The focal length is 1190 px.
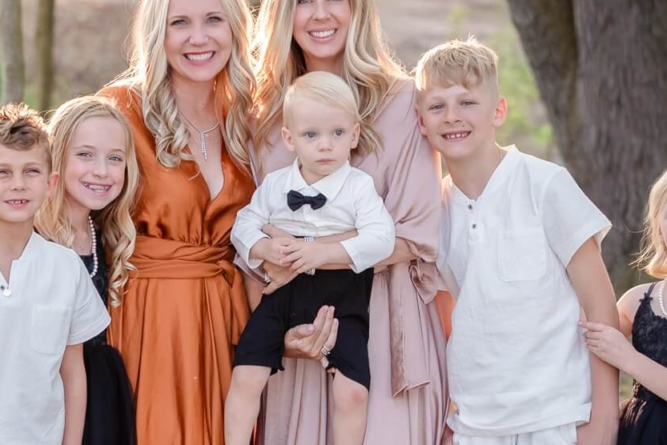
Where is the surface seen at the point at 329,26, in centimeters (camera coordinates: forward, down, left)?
(347, -57, 1)

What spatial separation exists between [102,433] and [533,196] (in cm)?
133

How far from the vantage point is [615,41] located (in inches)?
250

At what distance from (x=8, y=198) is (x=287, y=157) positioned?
860 mm

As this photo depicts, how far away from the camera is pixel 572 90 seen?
6870 mm

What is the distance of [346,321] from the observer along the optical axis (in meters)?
3.27

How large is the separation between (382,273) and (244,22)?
2.79ft

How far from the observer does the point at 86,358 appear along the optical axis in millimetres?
3213

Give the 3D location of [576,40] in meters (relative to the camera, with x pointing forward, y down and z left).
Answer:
(6.81, -1.04, -1.38)

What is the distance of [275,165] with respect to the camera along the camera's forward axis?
3481 millimetres

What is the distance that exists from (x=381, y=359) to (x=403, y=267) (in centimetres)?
27

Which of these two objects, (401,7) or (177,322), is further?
(401,7)

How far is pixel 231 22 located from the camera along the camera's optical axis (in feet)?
11.3

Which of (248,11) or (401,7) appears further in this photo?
(401,7)

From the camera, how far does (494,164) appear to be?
335cm

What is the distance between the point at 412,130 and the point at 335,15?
16.0 inches

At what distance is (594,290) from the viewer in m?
3.21

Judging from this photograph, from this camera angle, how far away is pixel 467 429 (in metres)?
3.27

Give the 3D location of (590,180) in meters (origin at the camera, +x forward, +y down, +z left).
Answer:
(6.67, -0.24, -1.43)

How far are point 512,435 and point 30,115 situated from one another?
60.3 inches
